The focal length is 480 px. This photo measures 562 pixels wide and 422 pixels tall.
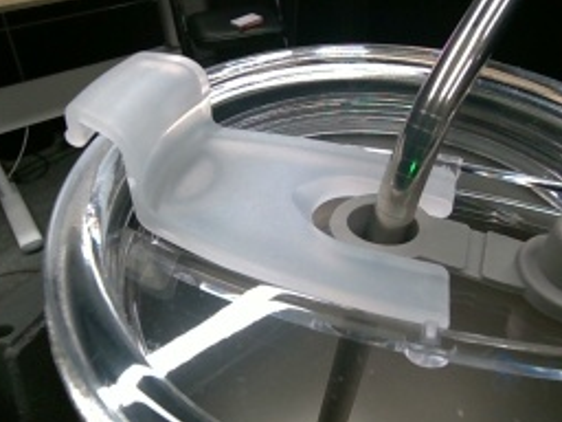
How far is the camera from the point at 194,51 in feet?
6.718

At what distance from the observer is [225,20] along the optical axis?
83.42 inches

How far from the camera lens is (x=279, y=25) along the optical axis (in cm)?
206.4

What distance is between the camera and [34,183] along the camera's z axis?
1.893 meters

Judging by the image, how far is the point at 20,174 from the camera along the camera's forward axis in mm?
1939
